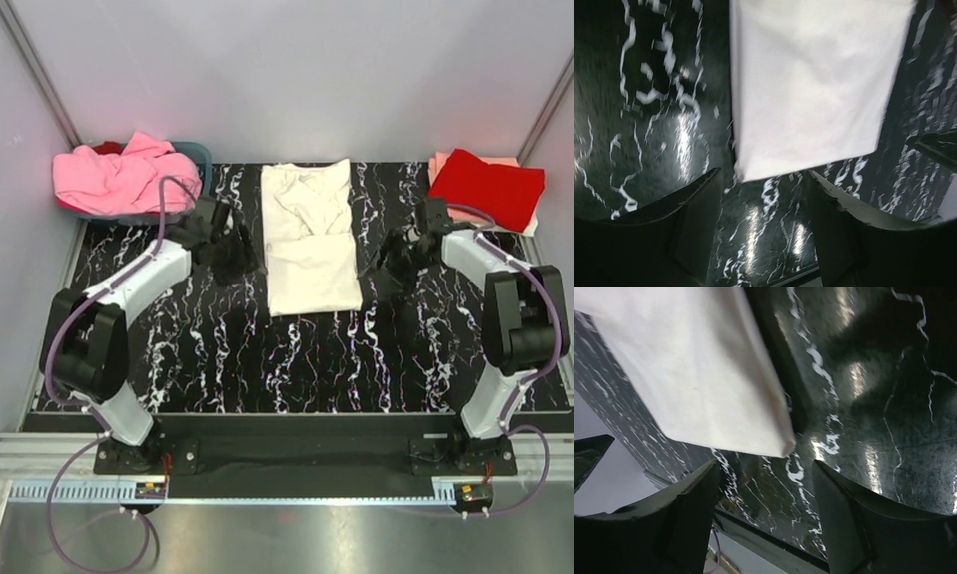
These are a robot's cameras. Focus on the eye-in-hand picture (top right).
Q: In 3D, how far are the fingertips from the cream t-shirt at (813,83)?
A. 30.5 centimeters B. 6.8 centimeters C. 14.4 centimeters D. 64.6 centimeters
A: C.
